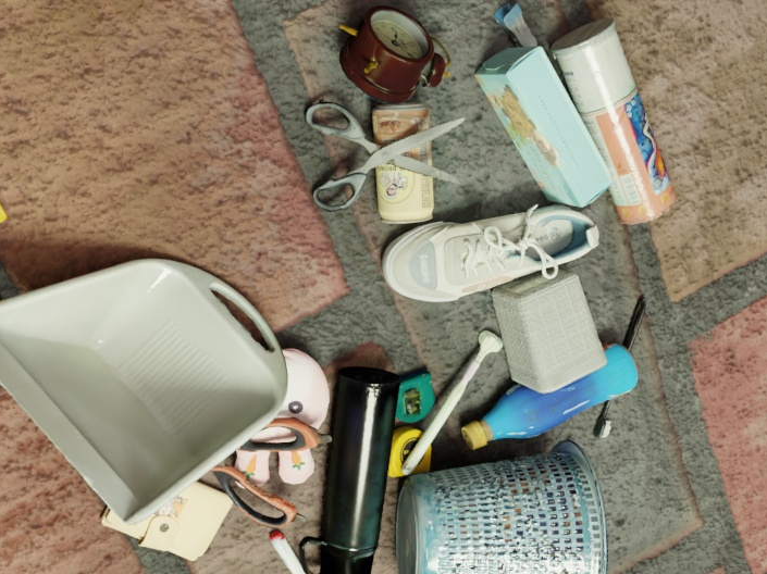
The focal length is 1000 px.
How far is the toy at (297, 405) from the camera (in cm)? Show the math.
Opposite edges: (313, 358), (256, 484)
Physical size parallel to the image plane ≈ 14.5 cm
Size in pixels = √((313 - 256)² + (484 - 358)²) = 138 px
Depth = focal length · physical size / size in pixels = 1000 · 14.5 / 138 = 105.1 cm
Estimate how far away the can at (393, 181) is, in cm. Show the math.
Opposite edges: (400, 104), (406, 224)
Physical size parallel to the image plane ≈ 12.3 cm
Size in pixels = √((406 - 400)² + (224 - 104)²) = 120 px
Depth = focal length · physical size / size in pixels = 1000 · 12.3 / 120 = 102.5 cm
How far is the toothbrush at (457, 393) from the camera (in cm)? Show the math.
Opposite edges: (496, 333), (401, 468)
Physical size parallel to the image plane ≈ 18.6 cm
Size in pixels = √((496 - 401)² + (468 - 333)²) = 165 px
Depth = focal length · physical size / size in pixels = 1000 · 18.6 / 165 = 112.7 cm
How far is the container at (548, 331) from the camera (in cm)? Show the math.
Opposite edges: (528, 276), (565, 386)
Physical size parallel to the image plane ≈ 13.1 cm
Size in pixels = √((565 - 528)² + (386 - 276)²) = 116 px
Depth = focal length · physical size / size in pixels = 1000 · 13.1 / 116 = 112.9 cm
